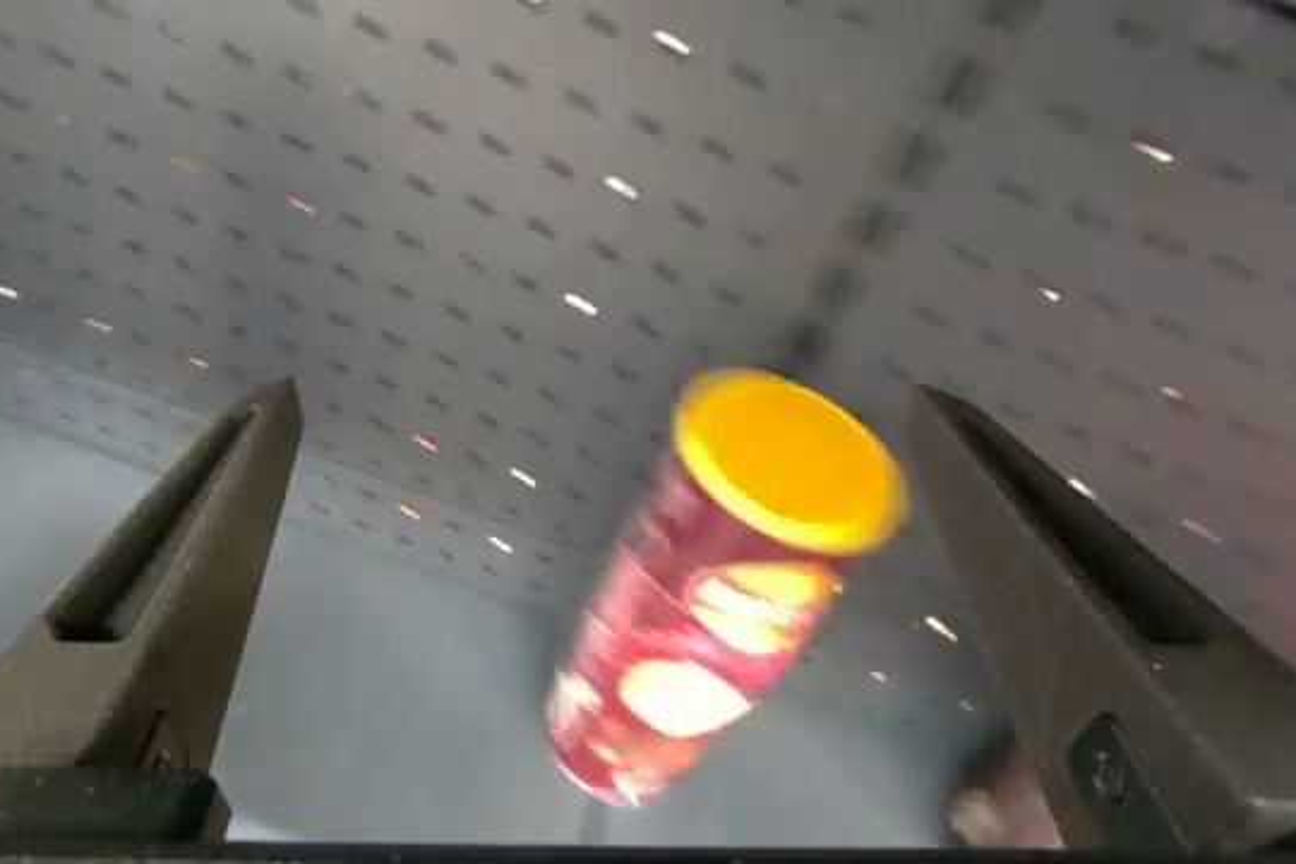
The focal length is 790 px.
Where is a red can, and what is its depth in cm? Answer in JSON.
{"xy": [776, 500], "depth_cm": 25.2}
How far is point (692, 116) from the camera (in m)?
0.273
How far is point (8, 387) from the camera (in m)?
0.429
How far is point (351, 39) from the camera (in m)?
0.282
